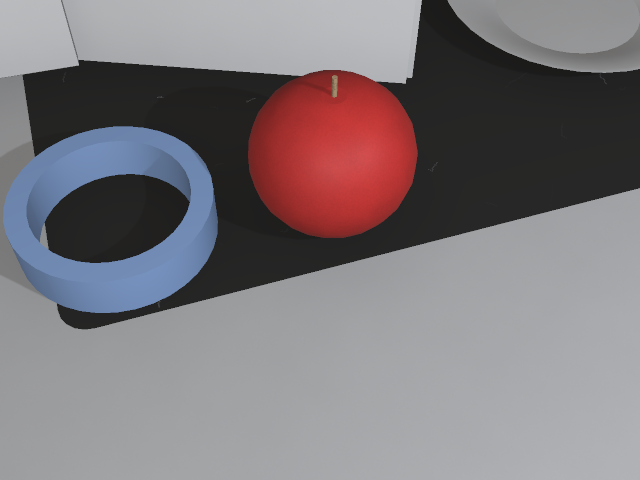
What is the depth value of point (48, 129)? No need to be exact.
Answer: Somewhere near 44cm.
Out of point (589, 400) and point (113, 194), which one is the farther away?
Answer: Point (113, 194) is more distant.
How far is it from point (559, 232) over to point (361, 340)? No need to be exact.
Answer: It comes to 12cm.
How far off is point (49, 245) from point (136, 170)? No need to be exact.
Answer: Around 6cm.
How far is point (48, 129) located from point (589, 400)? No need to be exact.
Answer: My estimate is 31cm.
